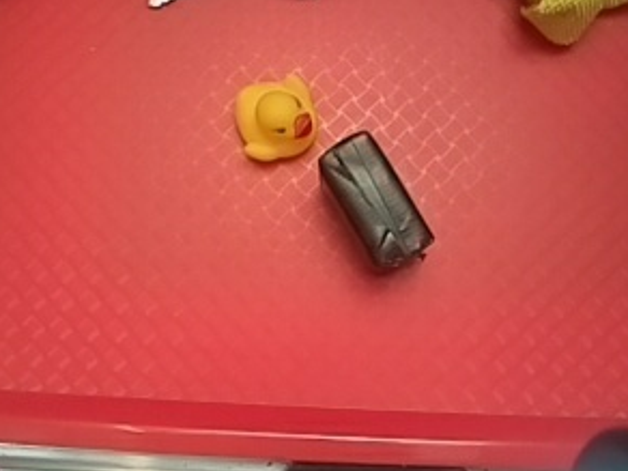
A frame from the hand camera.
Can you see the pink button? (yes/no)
No

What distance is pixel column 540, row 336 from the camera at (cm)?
29.4 cm

